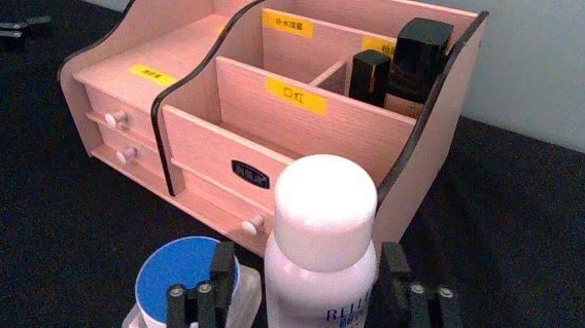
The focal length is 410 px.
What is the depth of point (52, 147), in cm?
38.4
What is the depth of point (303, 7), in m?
0.374
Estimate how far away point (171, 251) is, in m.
0.224
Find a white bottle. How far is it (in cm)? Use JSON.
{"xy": [319, 256], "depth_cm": 13.4}
